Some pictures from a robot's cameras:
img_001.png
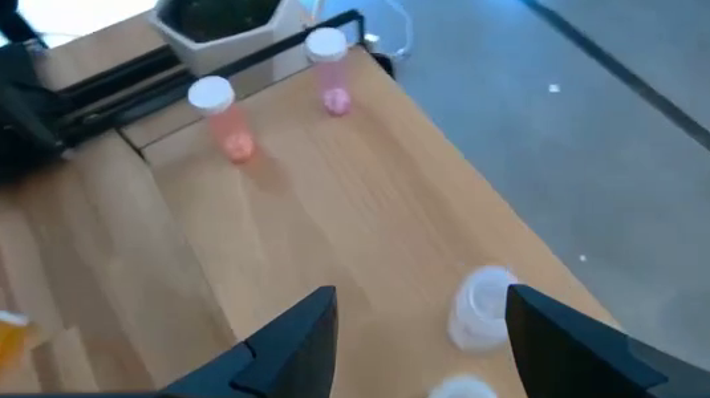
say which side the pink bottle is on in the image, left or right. left
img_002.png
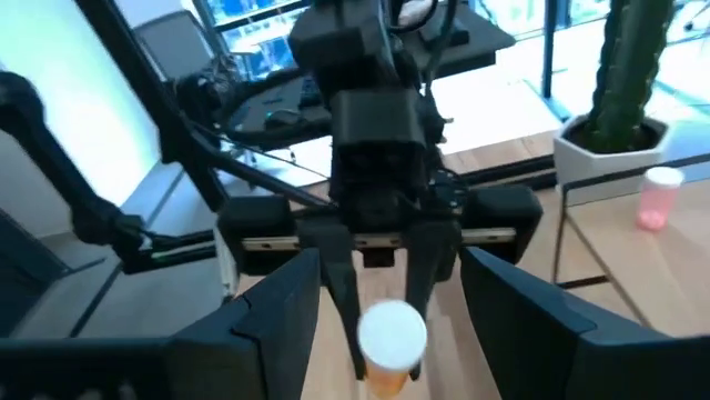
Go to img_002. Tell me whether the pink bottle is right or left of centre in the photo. right
